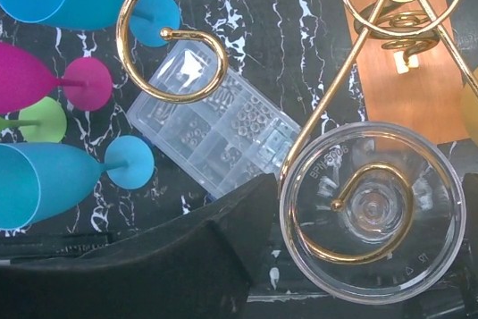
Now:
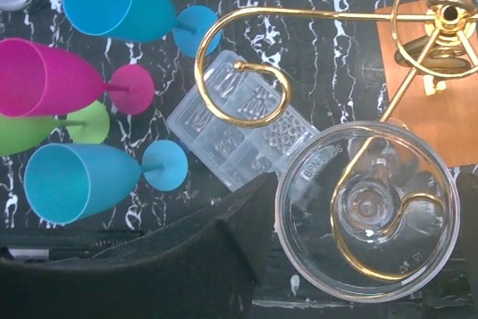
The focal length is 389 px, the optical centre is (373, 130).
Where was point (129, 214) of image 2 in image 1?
[94, 216]
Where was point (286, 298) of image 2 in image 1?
[266, 292]
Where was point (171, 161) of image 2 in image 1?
[136, 157]
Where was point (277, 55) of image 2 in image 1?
[241, 40]
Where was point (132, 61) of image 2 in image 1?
[86, 53]
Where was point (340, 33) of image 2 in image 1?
[306, 13]
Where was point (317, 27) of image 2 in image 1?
[281, 8]
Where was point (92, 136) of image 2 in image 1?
[48, 136]
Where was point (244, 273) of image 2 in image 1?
on the gripper
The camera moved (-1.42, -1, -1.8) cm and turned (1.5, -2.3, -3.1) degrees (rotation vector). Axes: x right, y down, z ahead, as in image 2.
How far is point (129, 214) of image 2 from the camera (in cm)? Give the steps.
In image 1: (94, 216)
Lens distortion: small
Corrected for the turn = (94, 216) rotated by (-1.5, 2.3, 3.1) degrees = (111, 210)
Parallax in x = 111 - 129 = -18 px
Pixels from centre = 111 - 373 = -262 px
Depth = (focal length × move right - pixels from centre × move ahead) / parallax = (389 × (-1.42) - (-262) × (-1.8)) / (-18) = (-552.38 - 471.6) / (-18) = -1023.98 / (-18) = 56.9 cm
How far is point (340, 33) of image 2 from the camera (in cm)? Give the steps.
In image 1: (306, 13)
Lens distortion: small
Corrected for the turn = (306, 13) rotated by (-1.5, 2.3, 3.1) degrees = (328, 22)
Parallax in x = 328 - 340 = -12 px
Pixels from centre = 328 - 373 = -45 px
Depth = (focal length × move right - pixels from centre × move ahead) / parallax = (389 × (-1.42) - (-45) × (-1.8)) / (-12) = (-552.38 - 81) / (-12) = -633.38 / (-12) = 52.8 cm
